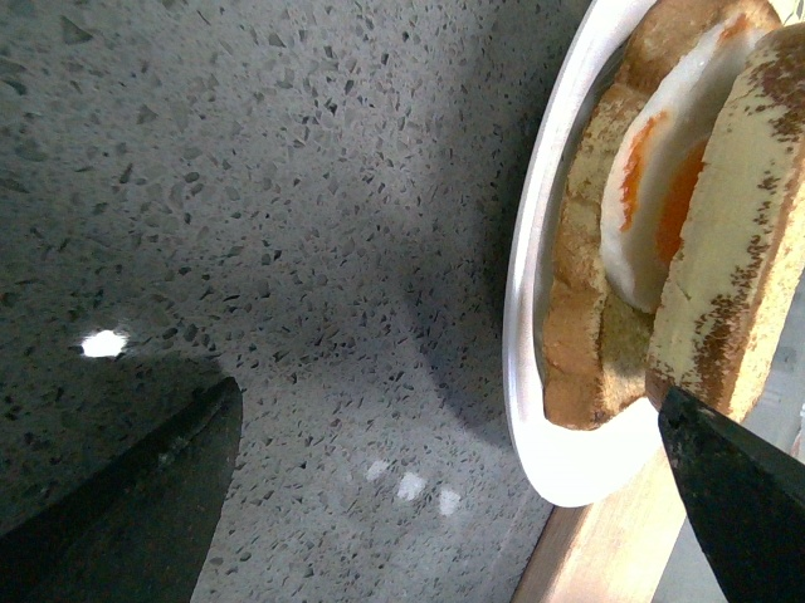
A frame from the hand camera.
Prompt: Is my end effector aligned on the plate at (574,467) inside 2 in? (yes/no)
Response: no

Prompt: What's the left/right, up/down, in/out move that gets the jaws onto the wooden board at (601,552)? Answer in a sentence.
Response: The displacement from the fingertips to the wooden board in the end-effector frame is 3.6 in to the right, 6.6 in down and 3.1 in forward.

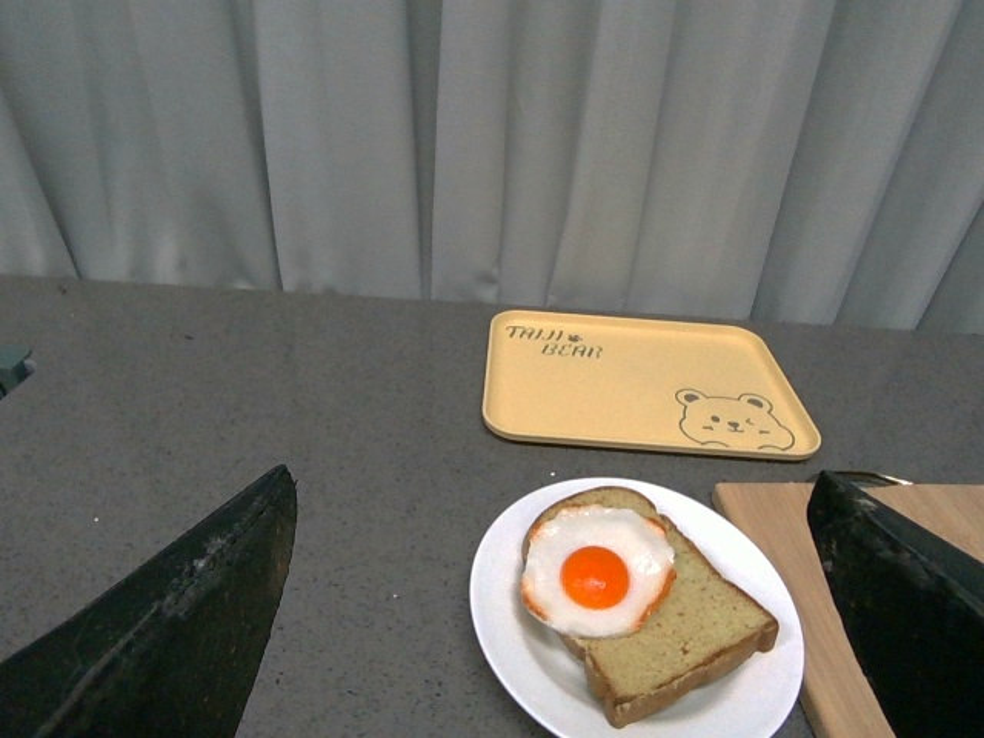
Prompt: What's the left/right, up/down, in/out move that gets the jaws onto the plate at (743,706)? Answer in a sentence.
Response: The displacement from the fingertips to the plate at (743,706) in the end-effector frame is 5.0 in to the right, 10.1 in down and 4.7 in forward.

